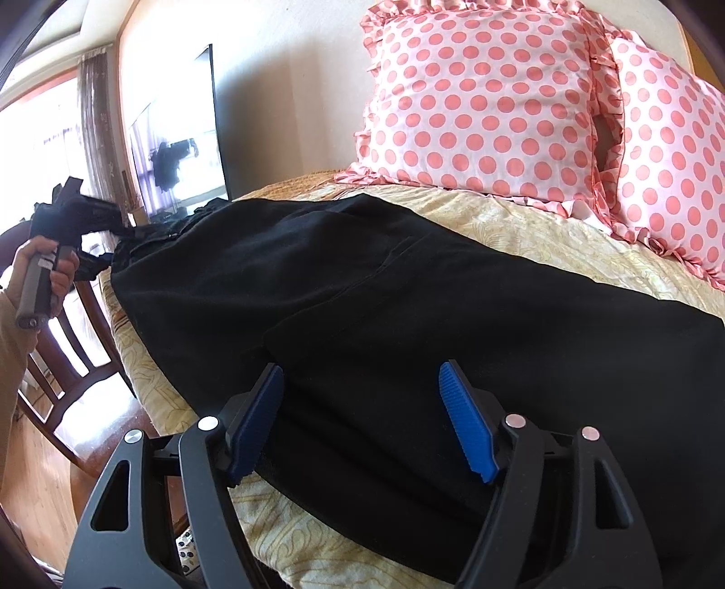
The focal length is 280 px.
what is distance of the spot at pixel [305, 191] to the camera 49.4 cm
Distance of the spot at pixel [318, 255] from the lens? 21.0 cm
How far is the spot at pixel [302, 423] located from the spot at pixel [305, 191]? 46.5 cm
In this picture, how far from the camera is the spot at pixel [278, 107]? 69.1 cm
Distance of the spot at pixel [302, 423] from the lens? 10.9 cm
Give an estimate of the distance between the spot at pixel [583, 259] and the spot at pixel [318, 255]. 26.3 cm
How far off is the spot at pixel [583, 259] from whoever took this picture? 22.1 cm
